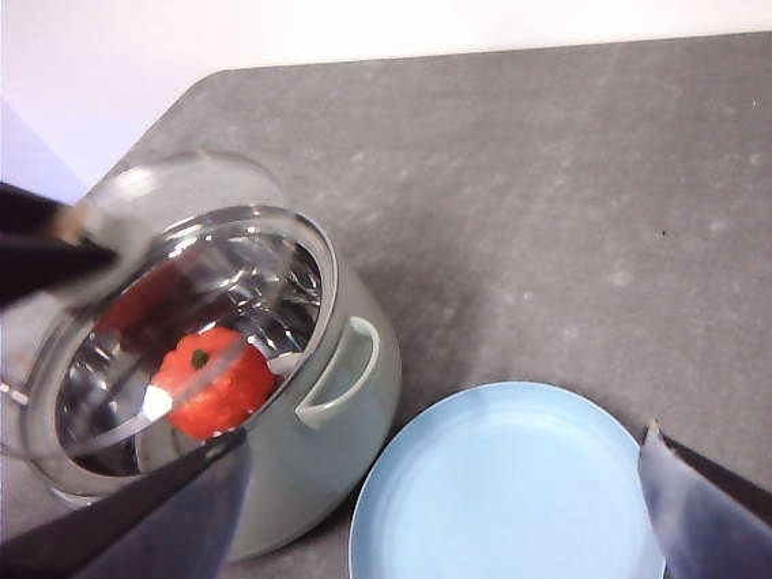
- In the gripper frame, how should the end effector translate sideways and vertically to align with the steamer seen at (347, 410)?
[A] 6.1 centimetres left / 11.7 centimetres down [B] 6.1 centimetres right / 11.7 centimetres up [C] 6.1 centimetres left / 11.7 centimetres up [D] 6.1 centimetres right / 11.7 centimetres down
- [A]
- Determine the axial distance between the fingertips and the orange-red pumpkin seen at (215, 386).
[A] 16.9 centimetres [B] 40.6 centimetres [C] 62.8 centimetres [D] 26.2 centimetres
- [D]
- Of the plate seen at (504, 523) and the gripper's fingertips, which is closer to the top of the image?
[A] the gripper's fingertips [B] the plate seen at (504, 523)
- [A]
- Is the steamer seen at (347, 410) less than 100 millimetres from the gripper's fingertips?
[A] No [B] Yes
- [A]
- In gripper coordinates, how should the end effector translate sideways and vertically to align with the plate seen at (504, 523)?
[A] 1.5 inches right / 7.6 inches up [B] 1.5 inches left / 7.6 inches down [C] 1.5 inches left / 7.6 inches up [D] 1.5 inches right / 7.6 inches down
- [D]
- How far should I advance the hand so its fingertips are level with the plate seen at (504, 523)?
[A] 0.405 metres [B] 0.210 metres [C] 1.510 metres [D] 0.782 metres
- [B]
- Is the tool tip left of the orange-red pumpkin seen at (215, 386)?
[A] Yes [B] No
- [B]
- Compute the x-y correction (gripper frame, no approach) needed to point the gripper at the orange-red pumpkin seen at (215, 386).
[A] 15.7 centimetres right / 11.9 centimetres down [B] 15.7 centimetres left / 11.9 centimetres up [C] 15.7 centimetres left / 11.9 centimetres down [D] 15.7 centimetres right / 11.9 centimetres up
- [C]
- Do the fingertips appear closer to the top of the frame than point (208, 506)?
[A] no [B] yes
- [B]
